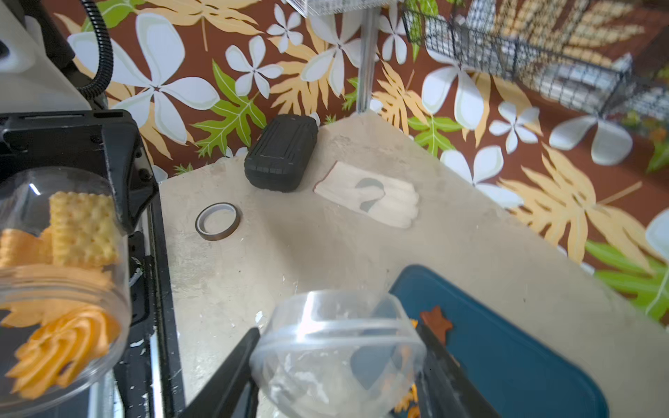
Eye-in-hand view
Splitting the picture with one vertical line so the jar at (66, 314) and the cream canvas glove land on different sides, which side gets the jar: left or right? Left.
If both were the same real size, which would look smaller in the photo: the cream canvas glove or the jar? The cream canvas glove.
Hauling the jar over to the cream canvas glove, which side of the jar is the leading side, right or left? Right.
